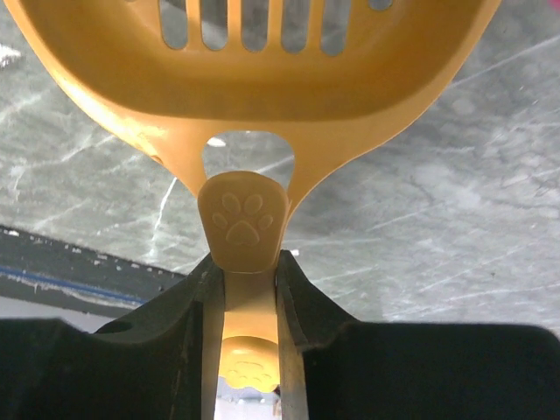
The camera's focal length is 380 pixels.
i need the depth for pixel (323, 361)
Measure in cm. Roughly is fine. about 4cm
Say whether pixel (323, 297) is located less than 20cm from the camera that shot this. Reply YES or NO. YES
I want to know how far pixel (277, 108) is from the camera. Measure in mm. about 93mm
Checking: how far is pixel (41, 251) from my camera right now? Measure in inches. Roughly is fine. about 9in
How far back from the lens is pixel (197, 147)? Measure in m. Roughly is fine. about 0.09m
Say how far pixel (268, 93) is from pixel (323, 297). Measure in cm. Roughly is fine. about 5cm
